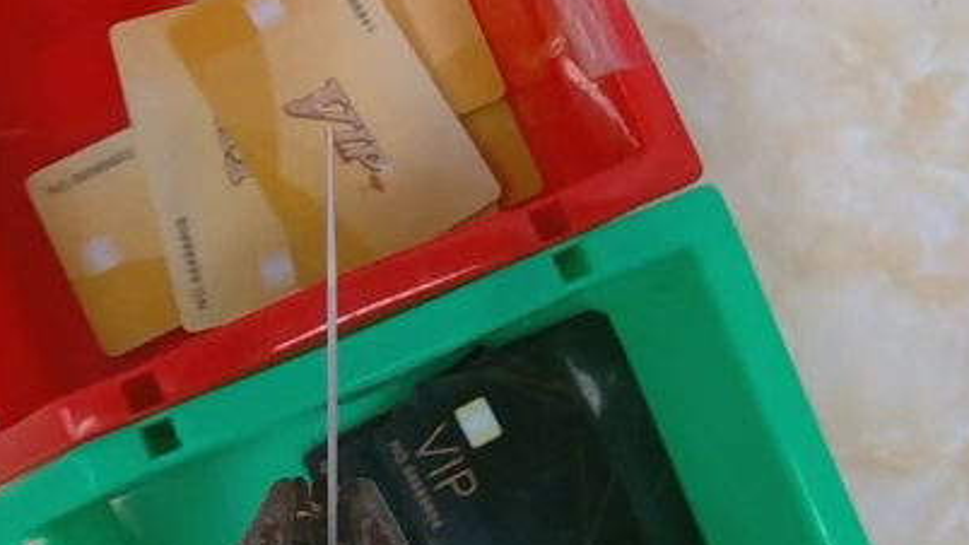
- Across, is the tan credit card @ 90,196 bigger than 1 cm?
a. Yes
b. No
- a. Yes
- How long is the tan credit card @ 90,196 from one end to the other?
a. 5 cm
b. 3 cm
c. 10 cm
- a. 5 cm
